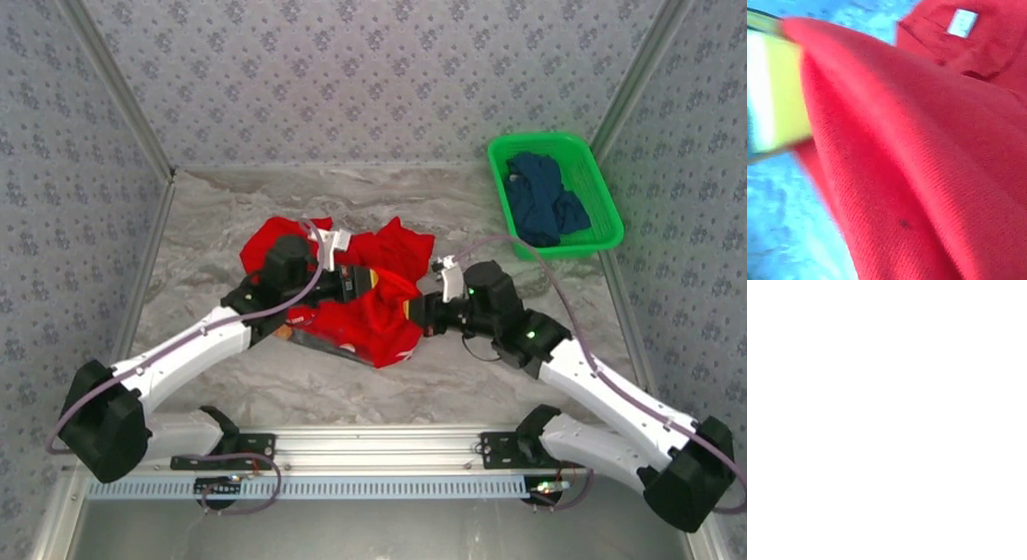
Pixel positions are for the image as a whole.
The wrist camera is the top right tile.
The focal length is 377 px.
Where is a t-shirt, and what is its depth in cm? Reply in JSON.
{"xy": [985, 240], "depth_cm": 7.1}
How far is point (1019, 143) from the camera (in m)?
0.100
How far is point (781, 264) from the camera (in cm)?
48.3
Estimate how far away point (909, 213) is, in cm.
7.4
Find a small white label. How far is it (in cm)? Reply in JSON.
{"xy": [963, 23], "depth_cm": 43.8}
